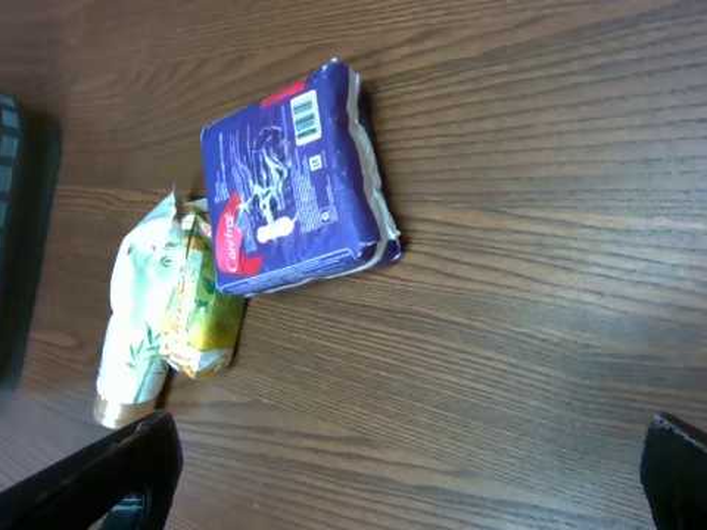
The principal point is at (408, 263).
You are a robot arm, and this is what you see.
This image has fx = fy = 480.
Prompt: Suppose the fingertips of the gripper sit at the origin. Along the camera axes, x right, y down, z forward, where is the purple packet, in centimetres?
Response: (-6.6, -6.5, 20.0)

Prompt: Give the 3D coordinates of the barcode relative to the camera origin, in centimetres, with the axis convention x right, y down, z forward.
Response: (-6.4, -9.0, 29.7)

